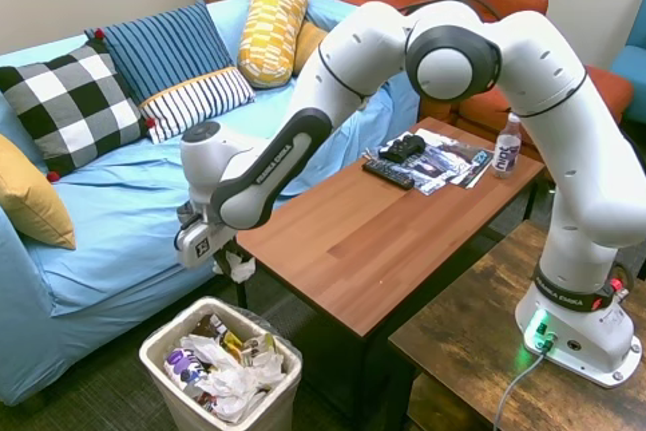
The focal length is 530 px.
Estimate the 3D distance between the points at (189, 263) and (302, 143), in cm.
34.8
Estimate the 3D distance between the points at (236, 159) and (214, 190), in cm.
7.9
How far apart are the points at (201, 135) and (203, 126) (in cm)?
3.1
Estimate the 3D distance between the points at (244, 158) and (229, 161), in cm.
4.4
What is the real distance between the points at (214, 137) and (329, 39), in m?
0.259
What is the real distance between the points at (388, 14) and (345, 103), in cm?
14.3
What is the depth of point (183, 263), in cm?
98.1
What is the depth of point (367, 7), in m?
0.753
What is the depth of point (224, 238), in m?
1.033
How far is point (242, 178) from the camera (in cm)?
83.2
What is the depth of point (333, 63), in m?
0.773
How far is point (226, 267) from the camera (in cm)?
108.4
